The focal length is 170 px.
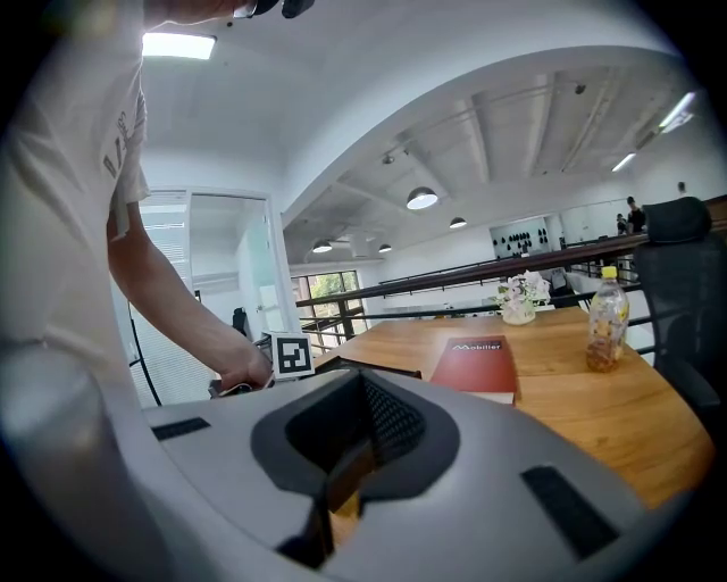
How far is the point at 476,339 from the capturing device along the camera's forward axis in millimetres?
448

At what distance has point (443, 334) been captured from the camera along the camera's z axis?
0.636 m

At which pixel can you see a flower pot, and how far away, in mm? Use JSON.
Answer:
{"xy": [521, 298], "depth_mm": 467}

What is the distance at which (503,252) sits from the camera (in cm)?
501.4

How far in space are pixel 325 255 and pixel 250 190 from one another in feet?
13.918

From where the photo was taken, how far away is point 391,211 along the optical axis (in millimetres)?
5623

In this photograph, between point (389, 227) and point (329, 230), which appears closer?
point (329, 230)

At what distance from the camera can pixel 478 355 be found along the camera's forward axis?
1.192ft

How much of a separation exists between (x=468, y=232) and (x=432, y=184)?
244.3 cm

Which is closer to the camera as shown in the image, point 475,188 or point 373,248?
point 475,188

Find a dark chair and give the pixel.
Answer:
(683, 285)

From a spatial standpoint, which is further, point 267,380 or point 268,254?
point 268,254

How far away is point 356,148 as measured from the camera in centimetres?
120.9

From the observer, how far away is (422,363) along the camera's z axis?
473mm

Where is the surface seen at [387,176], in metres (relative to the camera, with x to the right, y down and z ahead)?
(0.595, -2.824, 3.870)

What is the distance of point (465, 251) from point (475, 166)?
9.728ft

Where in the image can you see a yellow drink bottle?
(604, 321)

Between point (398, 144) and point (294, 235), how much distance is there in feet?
12.715

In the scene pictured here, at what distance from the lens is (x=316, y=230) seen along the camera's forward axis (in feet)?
17.508

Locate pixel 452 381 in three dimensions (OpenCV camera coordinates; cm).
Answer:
(18.4, 19.4, 30.9)
